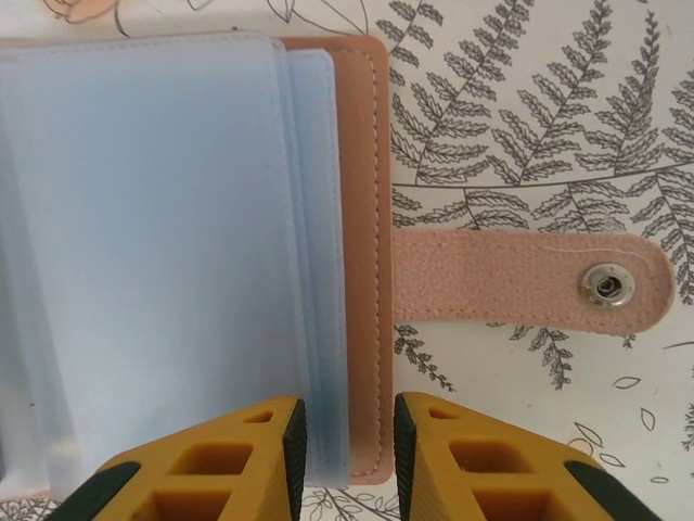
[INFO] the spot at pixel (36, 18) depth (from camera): 3.6 inches
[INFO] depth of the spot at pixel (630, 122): 3.9 inches
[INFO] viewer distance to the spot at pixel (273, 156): 3.5 inches
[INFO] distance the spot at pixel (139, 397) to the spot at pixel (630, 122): 5.1 inches
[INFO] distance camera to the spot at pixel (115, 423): 3.9 inches
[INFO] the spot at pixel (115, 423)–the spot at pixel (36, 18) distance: 3.6 inches
